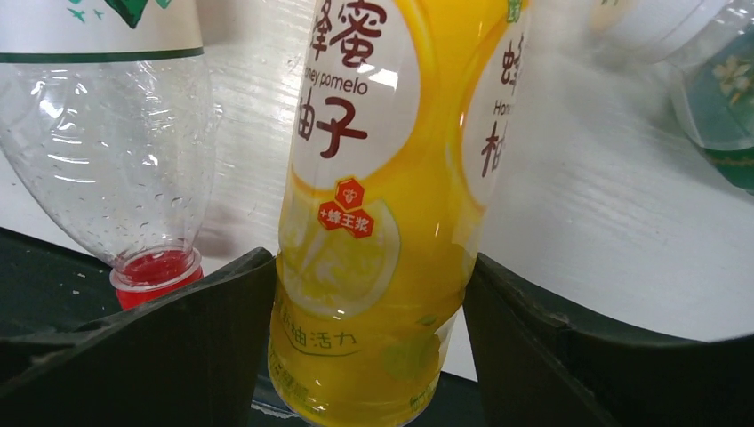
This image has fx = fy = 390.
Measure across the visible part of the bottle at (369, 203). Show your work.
Real span ≈ 5.6 cm
Endpoints: (285, 189), (481, 222)
Span in the image = √((481 - 285)² + (222 - 189)²) = 199 px
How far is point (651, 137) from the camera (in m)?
0.14
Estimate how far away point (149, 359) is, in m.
0.07
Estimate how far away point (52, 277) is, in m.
0.21
